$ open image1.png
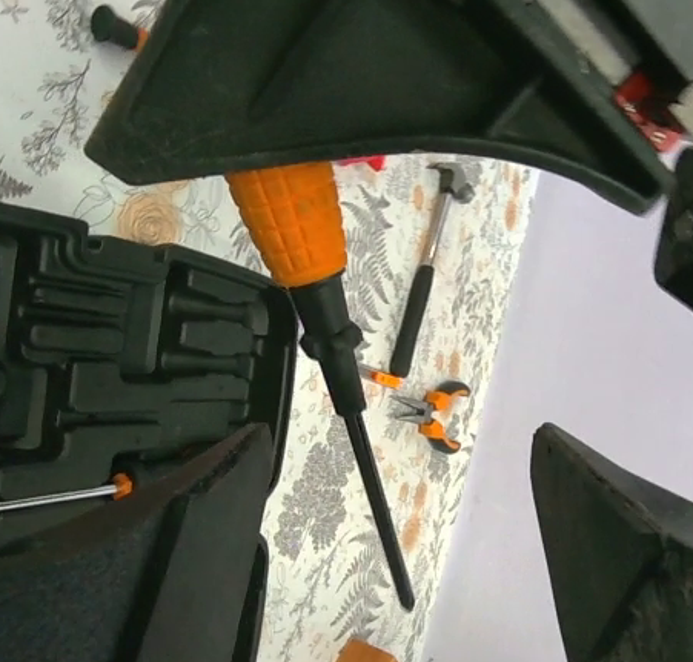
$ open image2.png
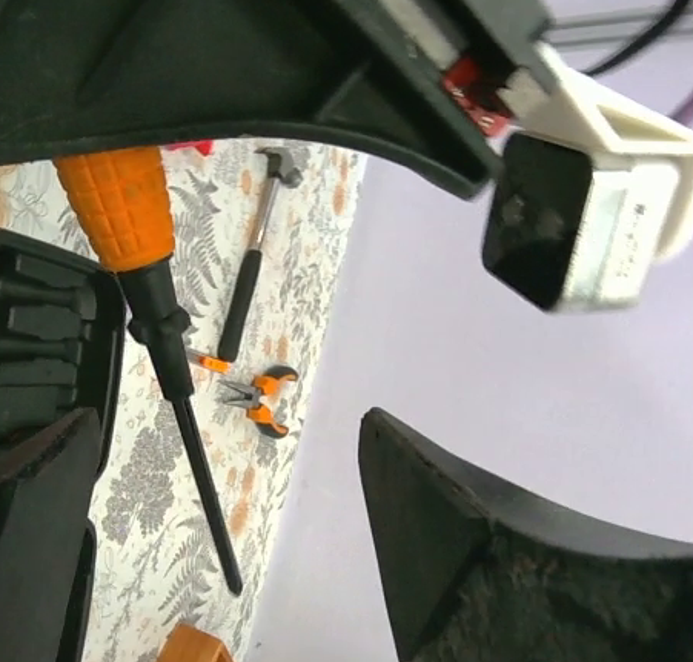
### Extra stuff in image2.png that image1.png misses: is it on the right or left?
right

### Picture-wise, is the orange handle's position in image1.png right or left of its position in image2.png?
right

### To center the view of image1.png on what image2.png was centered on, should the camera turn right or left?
right

